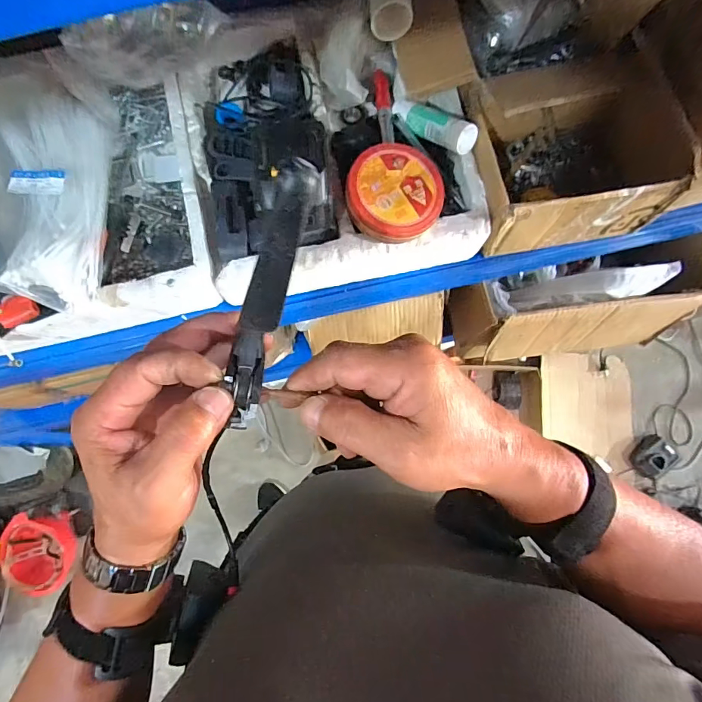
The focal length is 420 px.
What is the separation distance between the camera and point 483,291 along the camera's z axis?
0.672 m

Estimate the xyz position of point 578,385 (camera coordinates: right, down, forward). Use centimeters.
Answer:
(70.0, 11.8, 137.8)

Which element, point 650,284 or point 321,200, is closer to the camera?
point 321,200

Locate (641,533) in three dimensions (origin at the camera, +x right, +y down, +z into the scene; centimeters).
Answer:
(17.2, 11.1, 25.9)

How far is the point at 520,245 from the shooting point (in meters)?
0.535

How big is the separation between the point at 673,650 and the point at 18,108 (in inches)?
30.53

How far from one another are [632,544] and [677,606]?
4.2 cm

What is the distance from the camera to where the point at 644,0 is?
0.480m

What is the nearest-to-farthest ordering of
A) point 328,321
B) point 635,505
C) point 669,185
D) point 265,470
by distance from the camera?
point 635,505 → point 669,185 → point 328,321 → point 265,470

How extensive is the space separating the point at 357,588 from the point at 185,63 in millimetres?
578

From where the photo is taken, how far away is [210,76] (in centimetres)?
56.6

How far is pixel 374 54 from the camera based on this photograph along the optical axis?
53.2 centimetres

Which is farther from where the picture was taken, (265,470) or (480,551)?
(265,470)

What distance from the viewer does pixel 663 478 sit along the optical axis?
4.249ft

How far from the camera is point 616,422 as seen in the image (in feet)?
4.446

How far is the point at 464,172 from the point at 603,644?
0.454m

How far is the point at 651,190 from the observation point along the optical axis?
47.5cm

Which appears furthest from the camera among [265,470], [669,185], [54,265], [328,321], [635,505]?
[265,470]

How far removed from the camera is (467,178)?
0.503 m

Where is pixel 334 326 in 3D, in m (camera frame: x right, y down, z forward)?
(-0.028, -0.034, 0.655)

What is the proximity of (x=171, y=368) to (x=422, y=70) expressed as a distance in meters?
0.510

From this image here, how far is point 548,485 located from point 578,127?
19.08 inches
